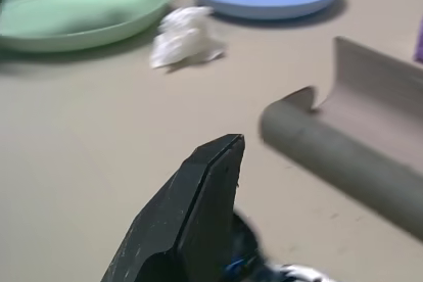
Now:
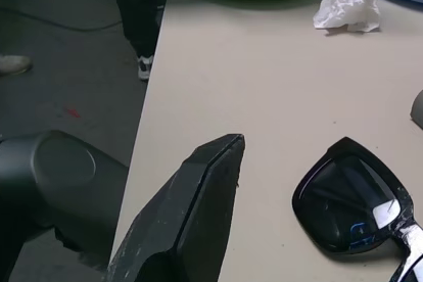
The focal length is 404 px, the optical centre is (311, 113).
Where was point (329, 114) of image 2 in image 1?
[174, 159]
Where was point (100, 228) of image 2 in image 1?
out of view
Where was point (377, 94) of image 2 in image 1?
[225, 124]
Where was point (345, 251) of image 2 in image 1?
out of view
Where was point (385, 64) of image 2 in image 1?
[232, 91]
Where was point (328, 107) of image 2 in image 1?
[173, 152]
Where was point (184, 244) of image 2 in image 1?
on the gripper
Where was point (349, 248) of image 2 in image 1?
out of view
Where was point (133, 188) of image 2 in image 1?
out of view
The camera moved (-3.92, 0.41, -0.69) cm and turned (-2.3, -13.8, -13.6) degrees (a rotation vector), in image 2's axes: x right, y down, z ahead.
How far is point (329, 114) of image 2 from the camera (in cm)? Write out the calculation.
In image 1: (174, 159)
Lens distortion: small
Without the rotation = (174, 159) rotated by (2.3, 13.8, 13.6) degrees = (271, 120)
Shift in x = 271 - 329 = -58 px
Pixels from centre = 271 - 311 = -40 px
Depth = (focal length * move right - pixels from centre * move ahead) / shift = (404 * (-3.92) - (-40) * (-0.69)) / (-58) = (-1583.68 - 27.6) / (-58) = -1611.28 / (-58) = 27.8 cm
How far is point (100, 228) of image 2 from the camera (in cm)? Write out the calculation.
In image 1: out of view, so can't triangulate
Estimated depth: about 37.6 cm
